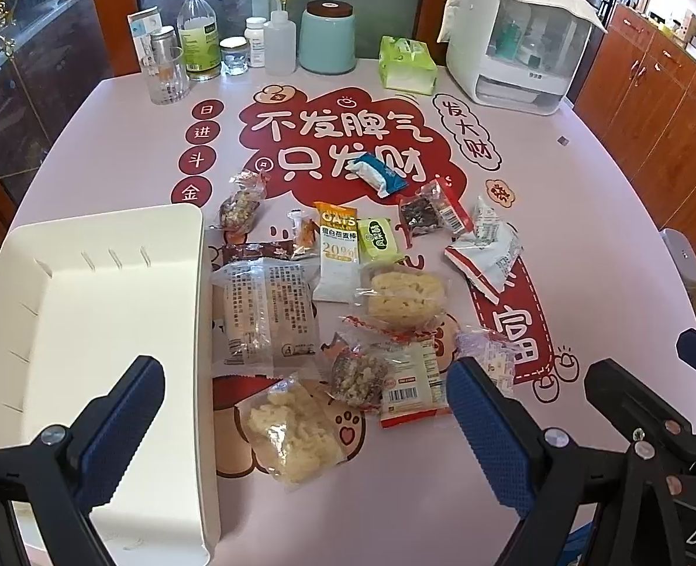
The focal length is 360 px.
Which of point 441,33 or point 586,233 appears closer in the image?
point 586,233

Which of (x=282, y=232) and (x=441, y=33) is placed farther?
(x=441, y=33)

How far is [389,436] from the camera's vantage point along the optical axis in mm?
312

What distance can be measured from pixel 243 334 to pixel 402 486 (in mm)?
201

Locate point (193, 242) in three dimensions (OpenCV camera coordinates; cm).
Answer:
(-15.7, -4.1, 34.4)

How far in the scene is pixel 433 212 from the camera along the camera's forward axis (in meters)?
0.421

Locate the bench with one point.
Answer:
[596,216]

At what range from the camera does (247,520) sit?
0.255 meters

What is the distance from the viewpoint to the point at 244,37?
56.0cm

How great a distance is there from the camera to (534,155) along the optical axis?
1.858 feet

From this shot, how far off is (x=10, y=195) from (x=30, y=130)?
28.7 centimetres

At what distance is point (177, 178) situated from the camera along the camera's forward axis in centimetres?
43.5

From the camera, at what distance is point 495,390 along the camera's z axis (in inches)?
3.73

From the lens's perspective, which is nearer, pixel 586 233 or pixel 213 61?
pixel 586 233

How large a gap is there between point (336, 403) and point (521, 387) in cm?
20.1

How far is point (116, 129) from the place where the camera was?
0.482m

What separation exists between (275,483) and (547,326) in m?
0.346

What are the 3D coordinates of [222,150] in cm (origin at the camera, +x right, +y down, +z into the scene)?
(-17.8, -19.0, 47.1)
